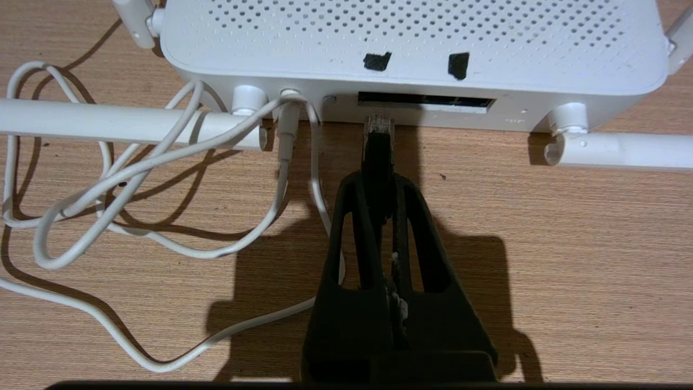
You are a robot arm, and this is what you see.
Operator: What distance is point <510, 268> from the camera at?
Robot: roughly 6.0 inches
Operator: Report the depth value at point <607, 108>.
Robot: roughly 5.7 inches
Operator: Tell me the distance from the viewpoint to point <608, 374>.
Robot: roughly 5.5 inches
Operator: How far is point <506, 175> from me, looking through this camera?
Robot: roughly 6.4 inches
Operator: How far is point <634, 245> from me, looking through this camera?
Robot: roughly 6.1 inches
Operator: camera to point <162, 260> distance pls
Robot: roughly 5.9 inches
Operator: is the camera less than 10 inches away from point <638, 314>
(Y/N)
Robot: Y
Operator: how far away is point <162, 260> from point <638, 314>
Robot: roughly 8.0 inches
